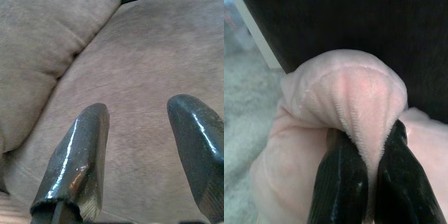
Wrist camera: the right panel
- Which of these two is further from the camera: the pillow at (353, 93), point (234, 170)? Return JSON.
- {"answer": "point (234, 170)"}
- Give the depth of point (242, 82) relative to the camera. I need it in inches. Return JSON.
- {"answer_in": 20.5}
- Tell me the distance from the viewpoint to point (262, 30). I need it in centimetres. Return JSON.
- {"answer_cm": 13.2}
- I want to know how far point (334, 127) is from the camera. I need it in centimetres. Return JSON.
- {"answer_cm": 7.4}
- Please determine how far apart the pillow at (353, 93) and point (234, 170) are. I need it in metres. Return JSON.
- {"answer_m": 0.439}
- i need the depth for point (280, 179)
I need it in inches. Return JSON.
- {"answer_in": 4.4}
